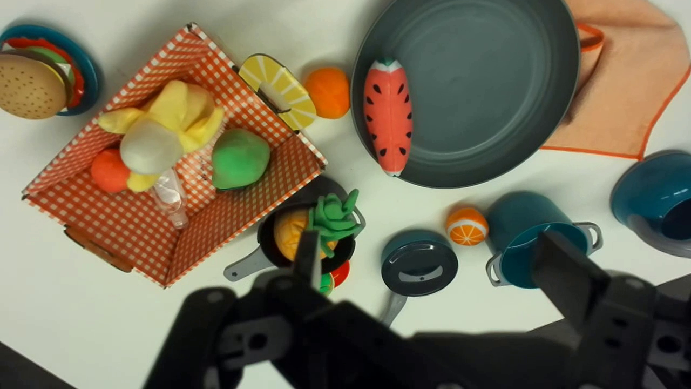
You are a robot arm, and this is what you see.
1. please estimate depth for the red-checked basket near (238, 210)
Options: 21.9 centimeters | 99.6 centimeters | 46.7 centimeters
46.7 centimeters
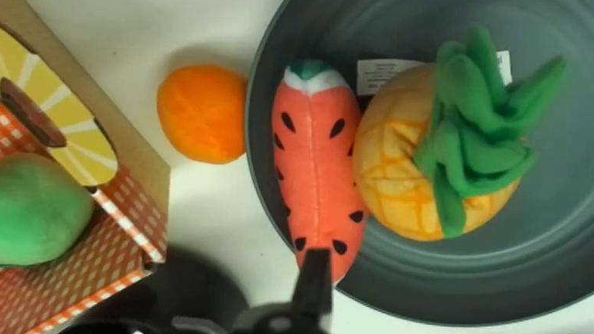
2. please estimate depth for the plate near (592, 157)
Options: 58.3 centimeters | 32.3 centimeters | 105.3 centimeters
32.3 centimeters
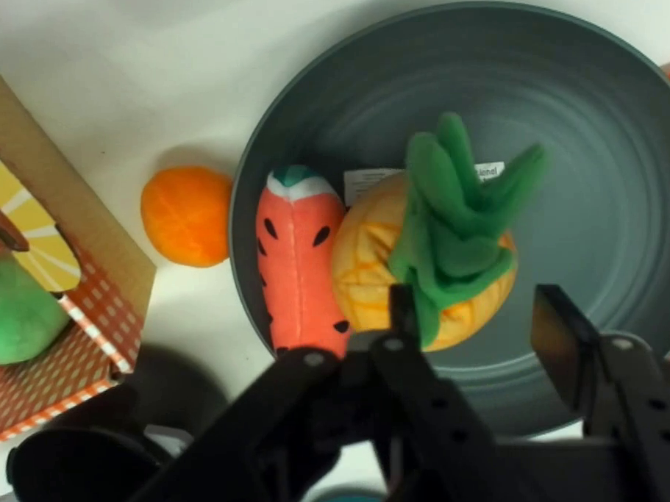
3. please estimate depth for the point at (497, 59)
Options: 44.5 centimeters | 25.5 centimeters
25.5 centimeters
